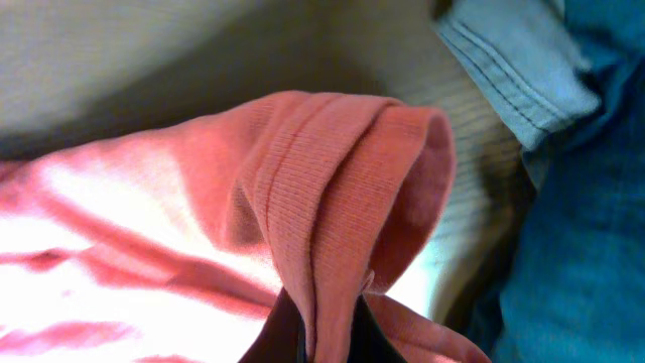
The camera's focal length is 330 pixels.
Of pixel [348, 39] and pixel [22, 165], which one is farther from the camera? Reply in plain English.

Looks like pixel [22, 165].

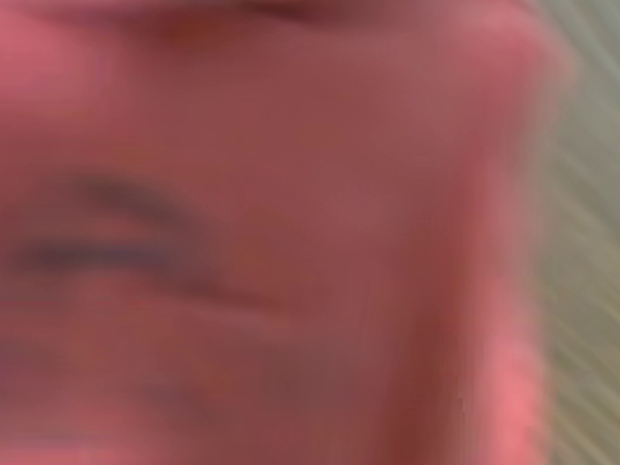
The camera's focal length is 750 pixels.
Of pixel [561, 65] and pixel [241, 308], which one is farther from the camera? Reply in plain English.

Looks like pixel [561, 65].

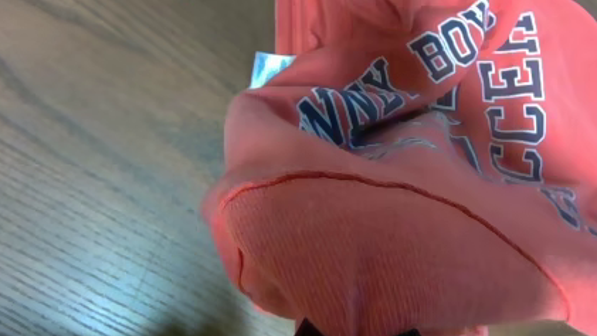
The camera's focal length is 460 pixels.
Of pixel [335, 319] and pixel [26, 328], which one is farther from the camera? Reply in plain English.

Looks like pixel [26, 328].

